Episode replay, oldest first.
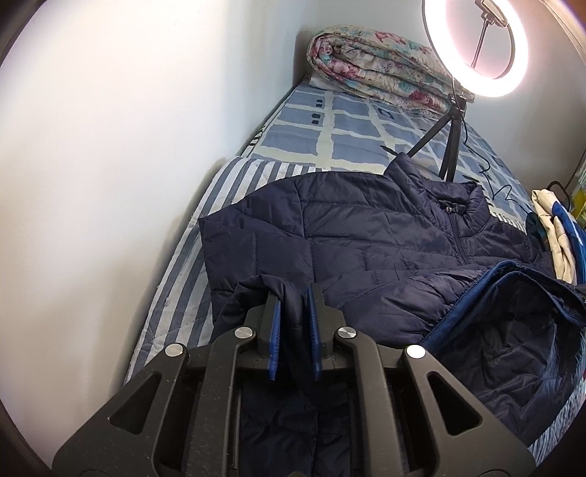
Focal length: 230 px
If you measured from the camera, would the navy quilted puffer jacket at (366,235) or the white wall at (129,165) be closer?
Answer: the white wall
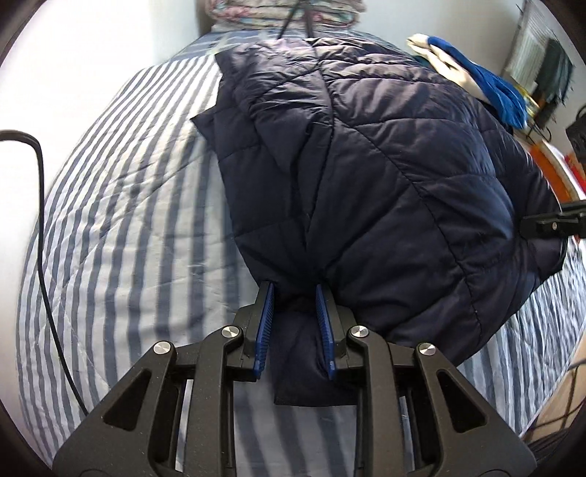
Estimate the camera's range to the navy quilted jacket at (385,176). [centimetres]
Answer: 8.5 centimetres
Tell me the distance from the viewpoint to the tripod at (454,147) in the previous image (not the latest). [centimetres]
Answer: 29.6 centimetres
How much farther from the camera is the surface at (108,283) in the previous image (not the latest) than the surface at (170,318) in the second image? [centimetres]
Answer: 3.1 centimetres
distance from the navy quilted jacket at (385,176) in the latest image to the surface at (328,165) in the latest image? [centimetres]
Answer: 2.4 centimetres
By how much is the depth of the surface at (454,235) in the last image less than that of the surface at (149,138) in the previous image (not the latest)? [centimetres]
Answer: 8.2 centimetres
